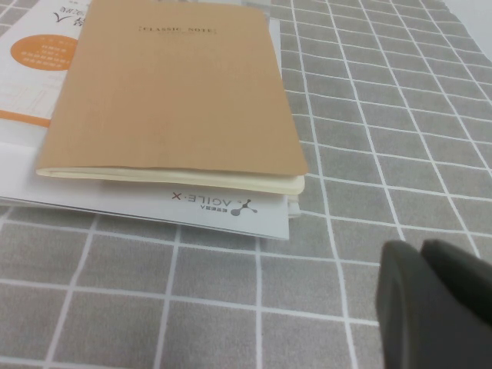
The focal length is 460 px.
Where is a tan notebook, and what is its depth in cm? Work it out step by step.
Location: (173, 92)
Endpoints: (64, 83), (288, 104)
Size in the image = sqrt((288 - 64)^2 + (104 - 83)^2) = 225 px
Physical size: about 13.9 cm
Depth = focal length * physical size / size in the image = 460 * 13.9 / 225 = 28.4 cm
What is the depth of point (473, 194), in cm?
34.8
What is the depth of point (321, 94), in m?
0.422
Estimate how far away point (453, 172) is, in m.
0.366
